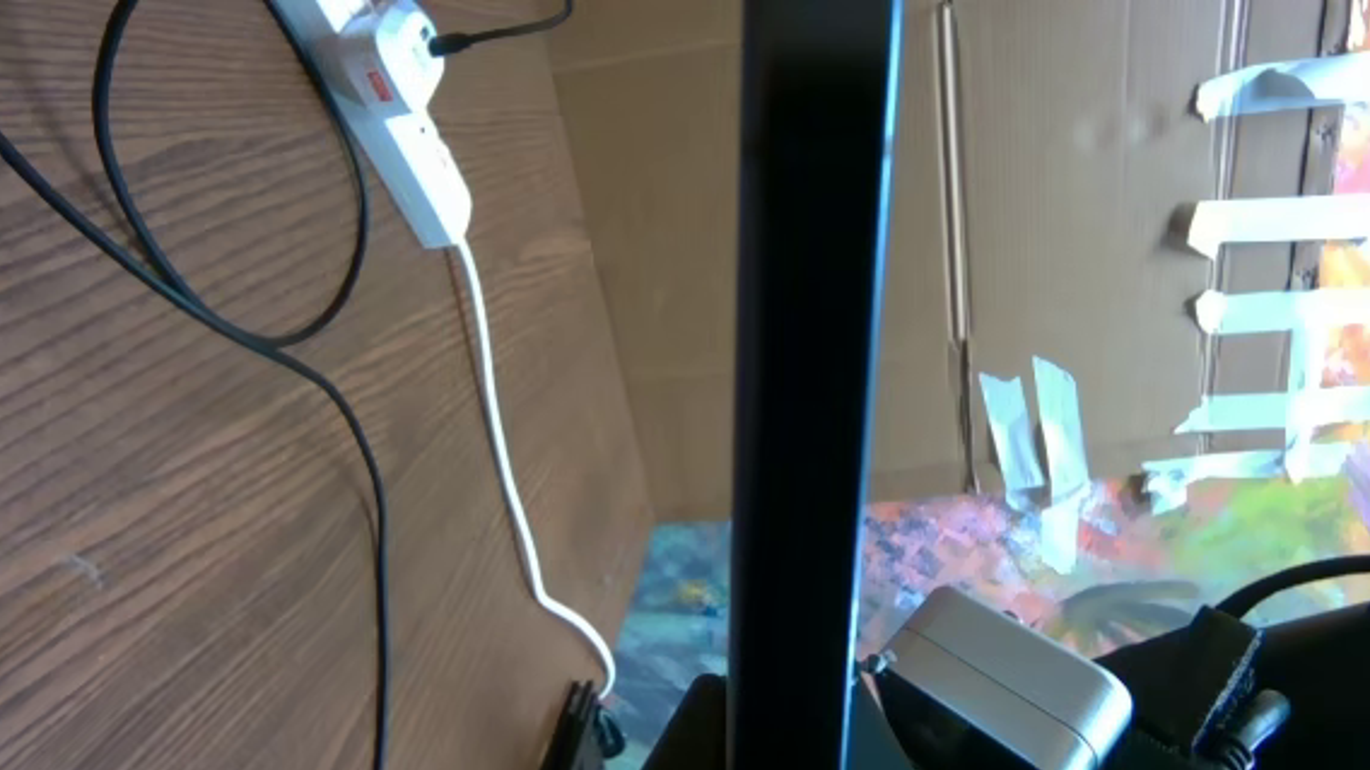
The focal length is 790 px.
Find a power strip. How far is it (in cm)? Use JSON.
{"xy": [363, 37], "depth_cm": 42.5}
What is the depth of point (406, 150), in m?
0.488
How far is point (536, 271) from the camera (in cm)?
75.9
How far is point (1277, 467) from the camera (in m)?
1.040
